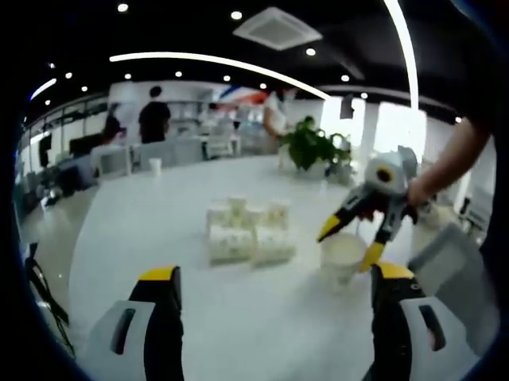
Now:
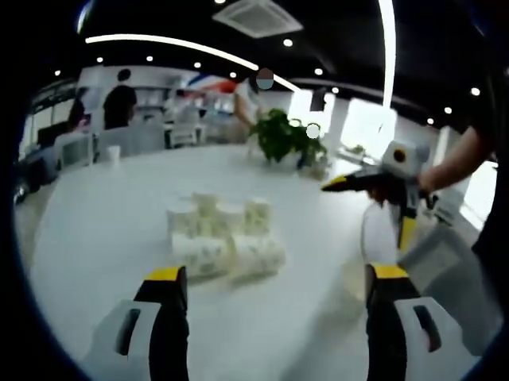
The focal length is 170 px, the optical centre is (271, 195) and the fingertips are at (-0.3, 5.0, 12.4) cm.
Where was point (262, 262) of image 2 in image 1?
[278, 252]
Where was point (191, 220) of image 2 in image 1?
[225, 216]
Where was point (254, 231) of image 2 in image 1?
[274, 226]
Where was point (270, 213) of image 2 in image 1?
[289, 213]
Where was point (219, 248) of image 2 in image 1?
[245, 237]
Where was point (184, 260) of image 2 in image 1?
[218, 244]
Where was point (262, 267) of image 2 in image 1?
[277, 255]
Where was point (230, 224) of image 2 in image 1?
[255, 220]
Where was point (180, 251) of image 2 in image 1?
[216, 236]
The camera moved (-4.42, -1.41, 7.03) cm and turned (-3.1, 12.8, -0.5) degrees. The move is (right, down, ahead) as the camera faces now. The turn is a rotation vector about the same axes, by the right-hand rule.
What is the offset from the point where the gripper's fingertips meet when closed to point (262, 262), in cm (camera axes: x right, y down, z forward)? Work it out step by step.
In image 1: (278, 252)
Lens distortion: small
Without the rotation = (278, 252) rotated by (3.1, -12.8, 0.5) degrees = (239, 243)
Parallax in x = 239 - 262 = -23 px
Pixels from centre = 239 - 271 = -32 px
Depth = (focal length * move right - pixels from centre * move ahead) / parallax = (170 * (-4.42) - (-32) * 7.03) / (-23) = (-751.4 - (-224.96)) / (-23) = -526.44 / (-23) = 22.9 cm
Right of the camera ~ -1.3 cm
Down from the camera ~ 9.7 cm
Offset = (right, down, depth) - fingertips = (-1.3, 9.7, 22.9) - (-0.3, 5.0, 12.4) = (-1.0, 4.7, 10.5) cm
Would closing now pinch that exact spot? no
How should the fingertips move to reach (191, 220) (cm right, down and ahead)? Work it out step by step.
In image 1: (225, 216)
Lens distortion: too large to triangulate
Depth by eye ~ 24.1 cm
Right of the camera ~ -12.5 cm
Down from the camera ~ 3.9 cm
Offset = (right, down, depth) - fingertips = (-12.5, 3.9, 24.1) - (-0.3, 5.0, 12.4) = (-12.2, -1.1, 11.7) cm
Would closing now pinch that exact spot? no
